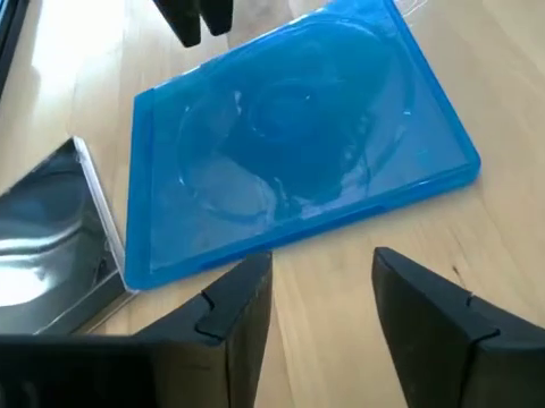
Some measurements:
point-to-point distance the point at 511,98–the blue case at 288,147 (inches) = 4.1
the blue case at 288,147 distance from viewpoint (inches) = 7.6
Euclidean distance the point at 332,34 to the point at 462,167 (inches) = 4.6
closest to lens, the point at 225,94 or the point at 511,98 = point at 511,98
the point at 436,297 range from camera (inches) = 2.9
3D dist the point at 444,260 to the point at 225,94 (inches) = 6.4
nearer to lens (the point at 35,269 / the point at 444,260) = point at 444,260
